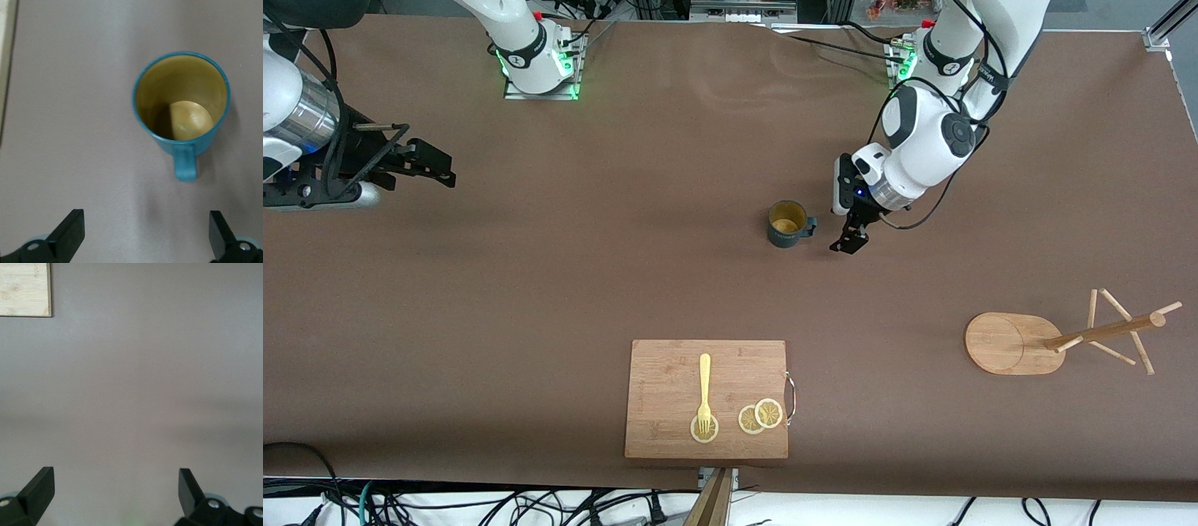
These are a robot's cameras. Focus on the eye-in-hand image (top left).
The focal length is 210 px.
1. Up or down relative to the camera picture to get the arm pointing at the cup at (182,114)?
up
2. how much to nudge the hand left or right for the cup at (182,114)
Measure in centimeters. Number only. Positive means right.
+3.6
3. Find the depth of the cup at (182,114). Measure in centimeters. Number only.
26.2
